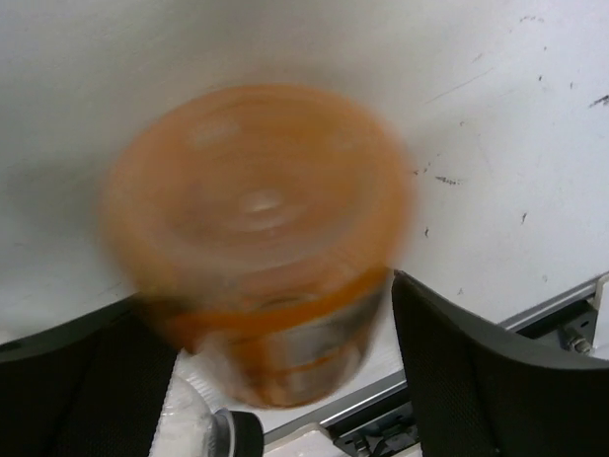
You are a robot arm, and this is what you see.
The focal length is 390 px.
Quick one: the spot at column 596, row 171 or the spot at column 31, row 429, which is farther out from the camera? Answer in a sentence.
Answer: The spot at column 596, row 171 is more distant.
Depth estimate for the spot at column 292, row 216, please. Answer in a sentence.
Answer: I'd say 131mm.
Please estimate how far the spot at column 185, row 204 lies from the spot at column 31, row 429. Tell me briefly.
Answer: About 70mm, straight-line.
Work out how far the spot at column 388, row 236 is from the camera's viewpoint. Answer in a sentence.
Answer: It's about 161mm away.
